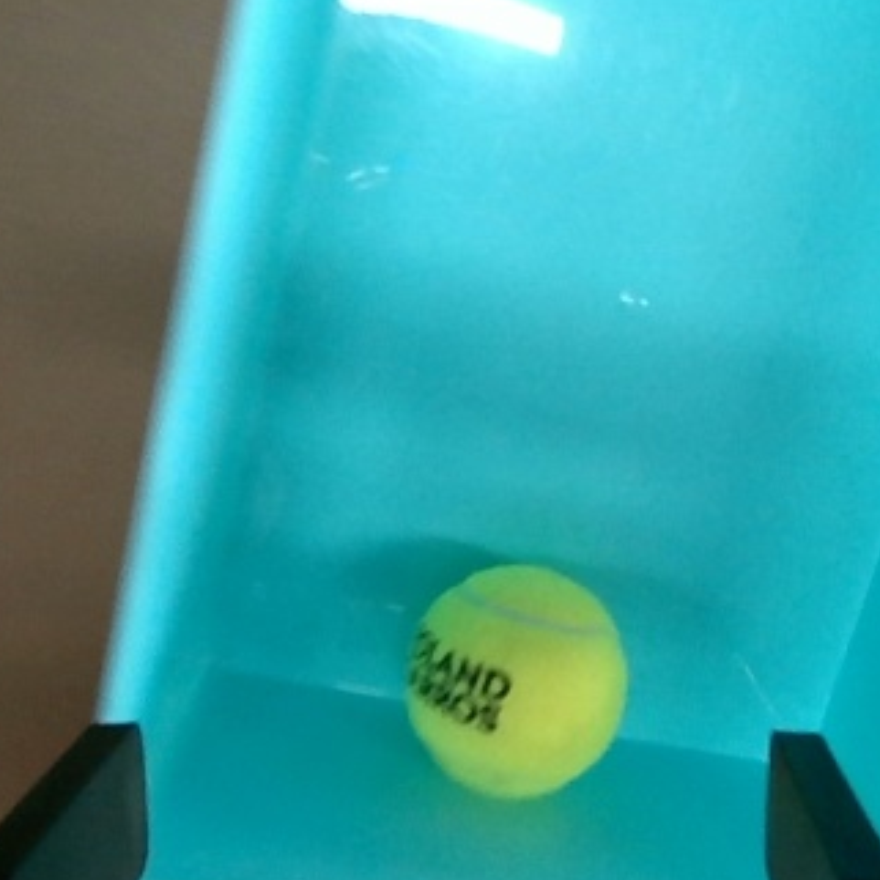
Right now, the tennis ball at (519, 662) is 14.8 centimetres from the gripper tips.
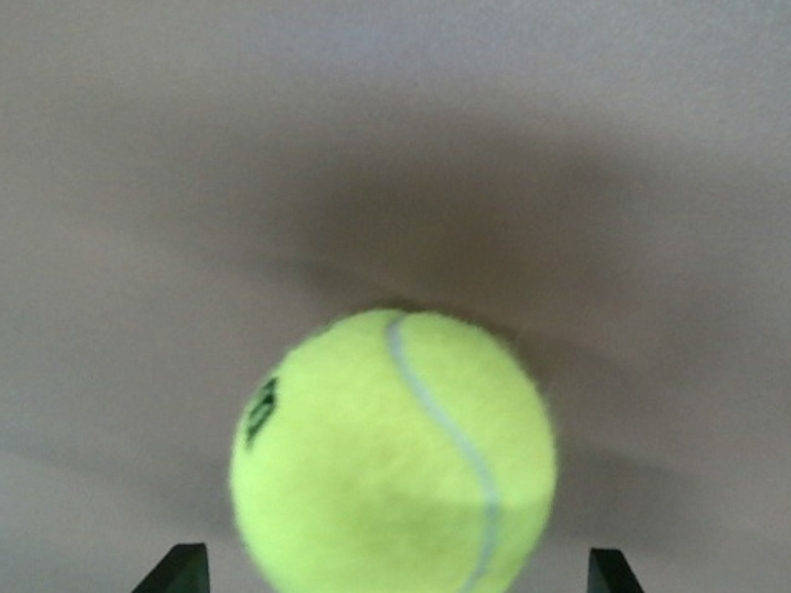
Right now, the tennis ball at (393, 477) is 5.7 centimetres from the gripper tips.
